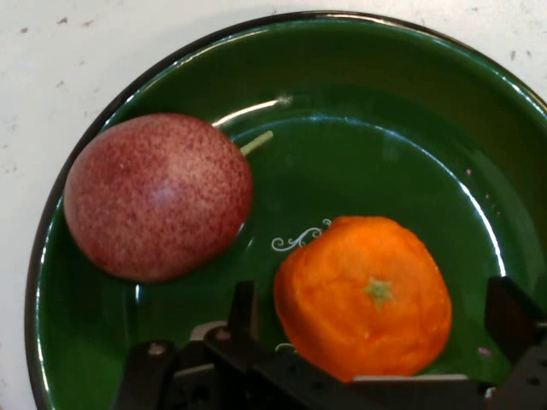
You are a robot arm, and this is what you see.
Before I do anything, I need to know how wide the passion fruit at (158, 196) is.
6.6cm
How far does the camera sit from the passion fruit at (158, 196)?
16.9cm
